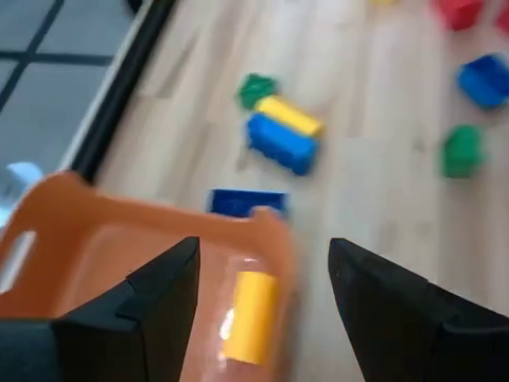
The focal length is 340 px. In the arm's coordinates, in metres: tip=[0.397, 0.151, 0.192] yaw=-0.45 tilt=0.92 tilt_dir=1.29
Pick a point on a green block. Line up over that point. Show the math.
Green block: pixel (260, 86)
Going straight down, the gripper lands at: (303, 339)
Offset right in the image ≈ -0.016 m
Offset up in the image ≈ 0.226 m
Image right, in the arm's axes = (cos(yaw), sin(yaw)) = (cos(-0.45), sin(-0.45)) = (0.900, -0.435)
Image up, in the arm's axes = (-sin(yaw), cos(yaw)) = (0.435, 0.900)
Move = offset right × image right + offset up × image up = -0.016 × (0.900, -0.435) + 0.226 × (0.435, 0.900) = (0.084, 0.210) m
Goal = tip + move = (0.397, 0.151) + (0.084, 0.210) = (0.481, 0.361) m
Distance to move = √(0.084² + 0.210²) = 0.226 m
Lined up already (within 0.02 m)? 0.226 ≥ 0.02, so no
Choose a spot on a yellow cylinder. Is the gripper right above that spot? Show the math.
Yellow cylinder: pixel (248, 341)
Going straight down, the gripper lands at: (303, 339)
Offset right in the image ≈ -0.034 m
Offset up in the image ≈ -0.004 m
Image right, in the arm's axes = (cos(yaw), sin(yaw)) = (cos(-0.45), sin(-0.45)) = (0.900, -0.435)
Image up, in the arm's axes = (-sin(yaw), cos(yaw)) = (0.435, 0.900)
Move = offset right × image right + offset up × image up = -0.034 × (0.900, -0.435) + (-0.004) × (0.435, 0.900) = (-0.032, 0.011) m
Goal = tip + move = (0.397, 0.151) + (-0.032, 0.011) = (0.365, 0.162) m
Distance to move = √((-0.032)² + 0.011²) = 0.034 m
Lined up (within 0.02 m)? 0.034 ≥ 0.02, so no
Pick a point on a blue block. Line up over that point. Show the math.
Blue block: pixel (288, 148)
Going straight down, the gripper lands at: (303, 339)
Offset right in the image ≈ 0.006 m (measured in the arm's xy plane; from this camera angle, the point appears left of the landing spot)
Offset up in the image ≈ 0.145 m
Image right, in the arm's axes = (cos(yaw), sin(yaw)) = (cos(-0.45), sin(-0.45)) = (0.900, -0.435)
Image up, in the arm's axes = (-sin(yaw), cos(yaw)) = (0.435, 0.900)
Move = offset right × image right + offset up × image up = 0.006 × (0.900, -0.435) + 0.145 × (0.435, 0.900) = (0.068, 0.128) m
Goal = tip + move = (0.397, 0.151) + (0.068, 0.128) = (0.465, 0.279) m
Distance to move = √(0.068² + 0.128²) = 0.145 m
Lined up already (within 0.02 m)? 0.145 ≥ 0.02, so no
